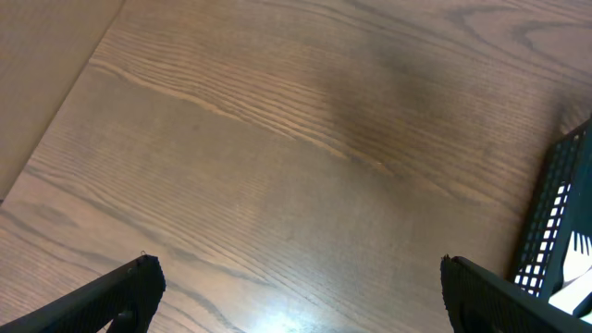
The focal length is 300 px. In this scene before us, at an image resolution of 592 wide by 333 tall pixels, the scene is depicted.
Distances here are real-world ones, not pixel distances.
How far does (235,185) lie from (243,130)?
3.07 inches

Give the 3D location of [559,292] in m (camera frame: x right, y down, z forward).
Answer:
(0.281, 0.135, 0.320)

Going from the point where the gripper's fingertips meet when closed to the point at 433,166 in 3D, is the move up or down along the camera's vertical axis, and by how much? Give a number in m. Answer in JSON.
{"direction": "up", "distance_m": 0.034}

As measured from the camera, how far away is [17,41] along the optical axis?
431mm

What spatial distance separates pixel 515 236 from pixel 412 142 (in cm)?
16.0

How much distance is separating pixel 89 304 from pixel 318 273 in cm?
32.4

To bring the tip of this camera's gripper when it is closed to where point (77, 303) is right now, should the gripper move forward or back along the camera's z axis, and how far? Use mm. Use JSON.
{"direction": "back", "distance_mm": 33}

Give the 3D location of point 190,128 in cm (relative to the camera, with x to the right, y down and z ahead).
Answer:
(-15.7, -5.7, 43.5)

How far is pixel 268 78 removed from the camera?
1.436ft

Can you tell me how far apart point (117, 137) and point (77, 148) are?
6.6 cm

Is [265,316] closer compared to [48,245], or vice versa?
[265,316]

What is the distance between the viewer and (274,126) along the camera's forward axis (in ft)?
1.372

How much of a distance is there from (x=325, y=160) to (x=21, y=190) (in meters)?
0.457

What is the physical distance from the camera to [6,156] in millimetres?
452

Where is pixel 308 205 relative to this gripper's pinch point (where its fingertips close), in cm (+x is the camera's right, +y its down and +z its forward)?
(1.4, 1.6, 29.0)

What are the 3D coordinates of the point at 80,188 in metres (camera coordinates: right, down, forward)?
(-0.320, 0.031, 0.436)

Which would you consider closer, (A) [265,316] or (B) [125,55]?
(A) [265,316]

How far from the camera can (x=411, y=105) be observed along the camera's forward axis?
0.400 meters

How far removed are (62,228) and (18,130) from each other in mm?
171

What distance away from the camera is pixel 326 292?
0.358 m

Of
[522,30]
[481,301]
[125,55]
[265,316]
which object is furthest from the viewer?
[125,55]

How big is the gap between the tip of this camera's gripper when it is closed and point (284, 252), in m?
0.290

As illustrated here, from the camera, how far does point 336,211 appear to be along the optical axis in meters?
0.380

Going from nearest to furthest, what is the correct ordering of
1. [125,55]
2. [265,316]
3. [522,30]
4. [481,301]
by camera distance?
1. [481,301]
2. [265,316]
3. [522,30]
4. [125,55]

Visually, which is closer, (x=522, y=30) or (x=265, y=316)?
(x=265, y=316)

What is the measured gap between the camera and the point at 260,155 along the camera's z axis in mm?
411

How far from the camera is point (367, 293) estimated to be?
13.86 inches
